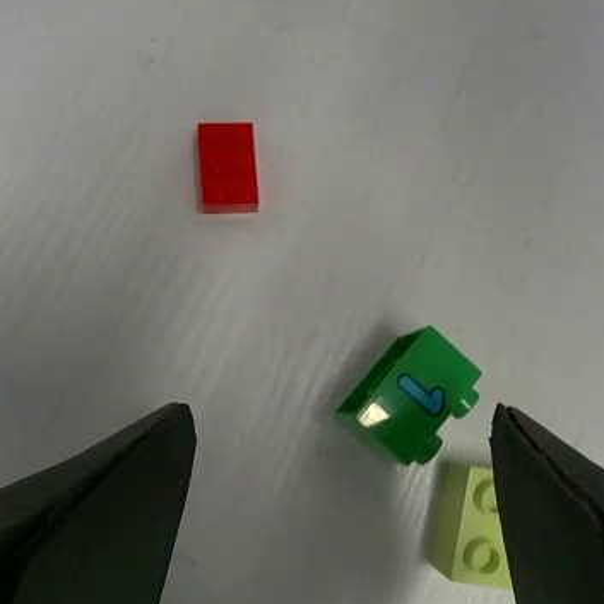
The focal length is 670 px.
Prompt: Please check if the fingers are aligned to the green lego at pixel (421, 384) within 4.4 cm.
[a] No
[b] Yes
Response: [b]

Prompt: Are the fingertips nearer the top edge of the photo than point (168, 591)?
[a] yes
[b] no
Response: [a]

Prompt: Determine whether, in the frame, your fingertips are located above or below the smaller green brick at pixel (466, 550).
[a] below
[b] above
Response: [b]

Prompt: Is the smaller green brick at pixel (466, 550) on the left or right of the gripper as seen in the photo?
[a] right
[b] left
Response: [a]

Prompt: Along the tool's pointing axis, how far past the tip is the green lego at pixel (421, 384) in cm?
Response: 2.0 cm

